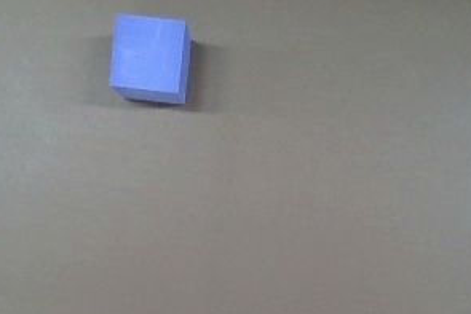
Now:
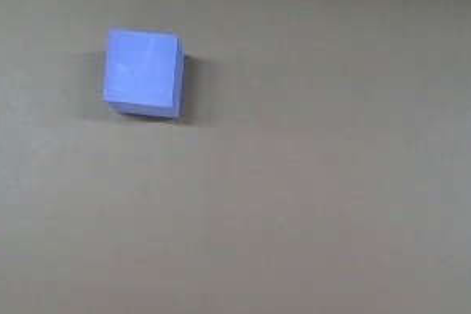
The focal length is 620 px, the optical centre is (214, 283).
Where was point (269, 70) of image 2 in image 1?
[276, 57]
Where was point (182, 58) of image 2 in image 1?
[190, 43]
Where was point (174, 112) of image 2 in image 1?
[181, 98]
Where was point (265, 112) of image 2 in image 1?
[273, 99]
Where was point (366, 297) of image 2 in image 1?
[372, 286]
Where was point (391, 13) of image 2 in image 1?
[401, 0]
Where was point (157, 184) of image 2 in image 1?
[162, 171]
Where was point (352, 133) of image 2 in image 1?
[359, 121]
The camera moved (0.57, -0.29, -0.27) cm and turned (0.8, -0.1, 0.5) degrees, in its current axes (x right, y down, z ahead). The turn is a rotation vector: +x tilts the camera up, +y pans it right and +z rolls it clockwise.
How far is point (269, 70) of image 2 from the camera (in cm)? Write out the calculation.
Same point in image 1: (276, 57)
Lens distortion: small
Corrected for the turn = (276, 57) rotated by (-0.8, 0.1, -0.5) degrees = (275, 66)
Parallax in x = 275 - 269 = 6 px, too small to triangulate
Depth by eye: about 57.6 cm
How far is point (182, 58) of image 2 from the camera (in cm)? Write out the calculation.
Same point in image 1: (190, 43)
Lens distortion: small
Corrected for the turn = (190, 43) rotated by (-0.8, 0.1, -0.5) degrees = (189, 53)
Parallax in x = 189 - 182 = 7 px, too small to triangulate
Depth by eye: about 55.1 cm
